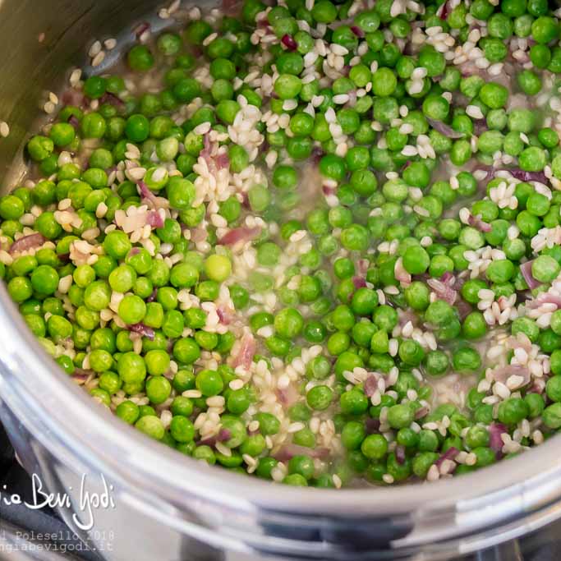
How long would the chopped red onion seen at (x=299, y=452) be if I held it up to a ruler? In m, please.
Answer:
0.019
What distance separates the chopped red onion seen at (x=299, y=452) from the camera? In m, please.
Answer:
0.447
